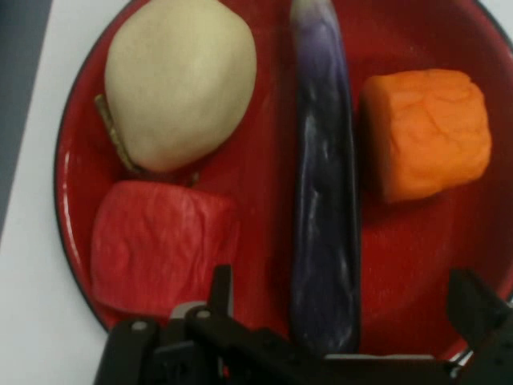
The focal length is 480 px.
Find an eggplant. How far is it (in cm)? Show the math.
Position in the image: (325, 308)
Edges: (296, 178), (356, 178)
Apparent size = 356 - 296 = 60 px
Real size ~ 2.8 cm
Depth = focal length * real size / apparent size = 480 * 2.8 / 60 = 22.4 cm
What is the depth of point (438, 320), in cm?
23.8
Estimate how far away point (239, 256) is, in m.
0.27
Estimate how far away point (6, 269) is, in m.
0.30
